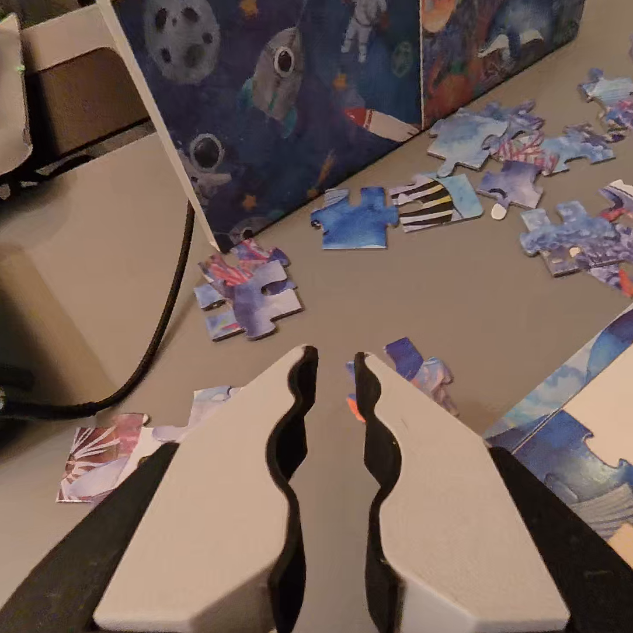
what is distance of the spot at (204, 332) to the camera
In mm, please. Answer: 239
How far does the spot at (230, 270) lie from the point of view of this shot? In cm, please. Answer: 26.0
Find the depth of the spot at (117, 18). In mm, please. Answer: 195
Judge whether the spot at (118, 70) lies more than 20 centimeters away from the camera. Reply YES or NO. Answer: YES
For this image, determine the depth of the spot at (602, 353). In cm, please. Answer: 21.0
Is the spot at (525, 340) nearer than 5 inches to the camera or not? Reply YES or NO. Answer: NO
